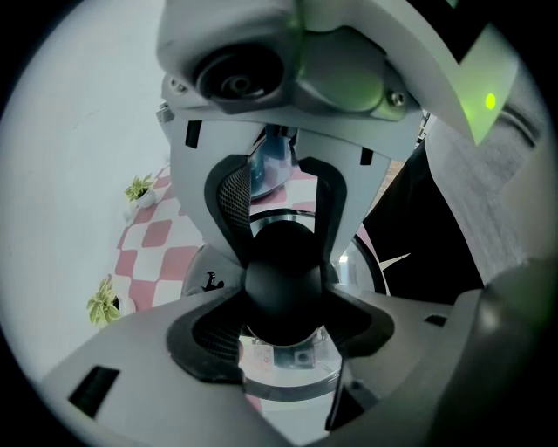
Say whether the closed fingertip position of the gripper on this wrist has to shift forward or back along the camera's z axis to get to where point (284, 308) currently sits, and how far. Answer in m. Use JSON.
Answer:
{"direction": "back", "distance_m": 0.035}

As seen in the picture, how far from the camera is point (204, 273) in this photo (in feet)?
0.36

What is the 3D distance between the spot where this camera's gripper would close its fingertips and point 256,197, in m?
0.17

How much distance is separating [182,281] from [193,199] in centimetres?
17.9

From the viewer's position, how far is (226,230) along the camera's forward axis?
0.306 ft

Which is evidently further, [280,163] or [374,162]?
[280,163]

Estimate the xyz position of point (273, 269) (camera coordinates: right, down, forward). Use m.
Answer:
(-0.004, 0.034, 0.089)

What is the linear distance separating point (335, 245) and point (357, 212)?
0.03 meters

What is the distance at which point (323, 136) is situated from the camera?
54 mm

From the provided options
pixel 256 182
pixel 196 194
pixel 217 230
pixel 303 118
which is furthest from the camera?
pixel 256 182

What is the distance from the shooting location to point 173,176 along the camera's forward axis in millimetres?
67

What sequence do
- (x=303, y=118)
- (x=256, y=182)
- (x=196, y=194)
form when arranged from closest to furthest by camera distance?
(x=303, y=118) → (x=196, y=194) → (x=256, y=182)

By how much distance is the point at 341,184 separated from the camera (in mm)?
70

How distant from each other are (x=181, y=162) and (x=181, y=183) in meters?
0.01

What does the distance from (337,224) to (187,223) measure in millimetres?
272

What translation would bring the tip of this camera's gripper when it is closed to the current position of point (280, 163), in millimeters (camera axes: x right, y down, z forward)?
(-6, -153, 107)

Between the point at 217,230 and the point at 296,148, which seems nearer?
the point at 296,148

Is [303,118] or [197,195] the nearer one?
[303,118]

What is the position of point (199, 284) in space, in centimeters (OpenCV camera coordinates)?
(-7.2, 5.7, 10.2)

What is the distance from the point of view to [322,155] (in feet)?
0.20

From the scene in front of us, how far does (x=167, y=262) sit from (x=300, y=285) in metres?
0.24

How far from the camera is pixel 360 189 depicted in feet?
0.23

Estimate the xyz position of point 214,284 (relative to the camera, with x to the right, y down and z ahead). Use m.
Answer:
(-0.057, 0.056, 0.103)

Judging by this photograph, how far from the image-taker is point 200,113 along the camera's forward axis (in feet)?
0.15

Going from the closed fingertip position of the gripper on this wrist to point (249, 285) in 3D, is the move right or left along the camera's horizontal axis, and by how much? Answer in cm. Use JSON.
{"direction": "left", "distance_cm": 2.8}

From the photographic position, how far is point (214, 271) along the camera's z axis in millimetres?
113

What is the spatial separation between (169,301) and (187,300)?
18.6 centimetres
